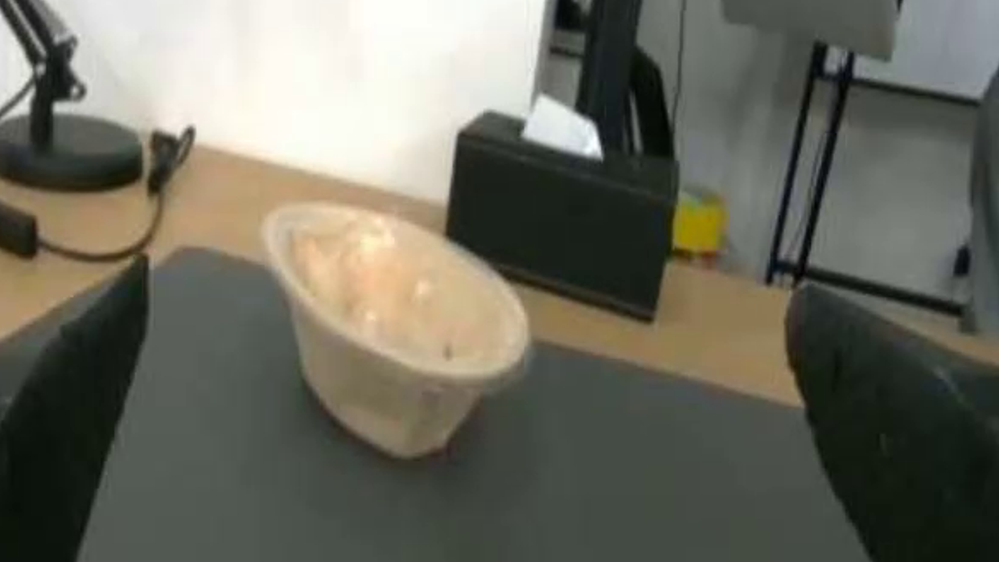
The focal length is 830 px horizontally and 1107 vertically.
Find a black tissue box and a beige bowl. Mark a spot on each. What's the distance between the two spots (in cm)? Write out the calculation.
Black tissue box: pixel (564, 222), depth ≈ 73.6 cm
Beige bowl: pixel (376, 347), depth ≈ 43.2 cm
Difference across the image ≈ 17.4 cm
Depth difference = 73.6 - 43.2 = 30.4 cm
Straight-line distance = √(difference across the image² + depth difference²) = √(17.4² + 30.4²) = 35.0 cm
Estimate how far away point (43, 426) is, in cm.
9.8
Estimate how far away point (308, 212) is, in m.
0.584
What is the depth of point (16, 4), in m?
0.774
